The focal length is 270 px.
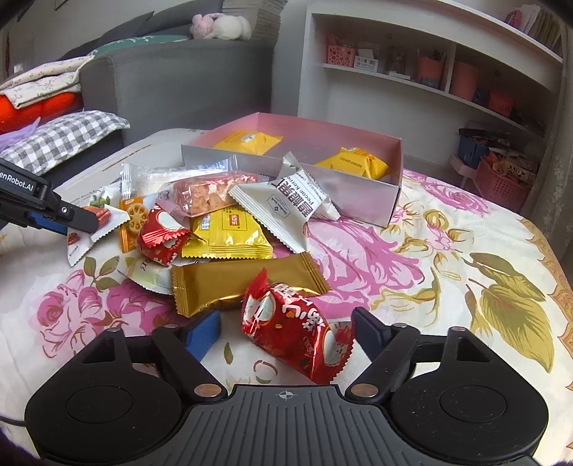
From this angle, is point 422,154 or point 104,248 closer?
point 104,248

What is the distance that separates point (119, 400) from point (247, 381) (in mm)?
96

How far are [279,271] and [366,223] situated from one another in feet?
0.391

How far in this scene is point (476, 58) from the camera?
2.217 feet

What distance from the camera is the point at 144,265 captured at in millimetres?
174

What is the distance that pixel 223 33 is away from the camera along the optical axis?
2.187 feet

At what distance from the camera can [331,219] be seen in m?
0.256

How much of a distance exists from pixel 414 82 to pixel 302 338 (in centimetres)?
102.2

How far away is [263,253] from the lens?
7.70 inches

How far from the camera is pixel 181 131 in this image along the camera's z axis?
46.7 cm

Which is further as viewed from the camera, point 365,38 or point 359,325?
point 365,38

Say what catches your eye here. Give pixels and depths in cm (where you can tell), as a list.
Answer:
- pink box (358, 194): 24.3 cm
- gold bar (247, 283)
- red packet (294, 330): 11.8 cm

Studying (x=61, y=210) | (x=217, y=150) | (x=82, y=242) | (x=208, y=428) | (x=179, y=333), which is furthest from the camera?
(x=217, y=150)

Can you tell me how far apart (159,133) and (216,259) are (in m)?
0.428

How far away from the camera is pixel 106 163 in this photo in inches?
14.20

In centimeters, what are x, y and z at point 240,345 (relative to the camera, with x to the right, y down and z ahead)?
(-2.7, 5.8, 14.9)

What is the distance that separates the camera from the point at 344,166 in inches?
10.30

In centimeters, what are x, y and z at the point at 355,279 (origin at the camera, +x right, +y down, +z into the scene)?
(5.2, 2.4, 19.9)
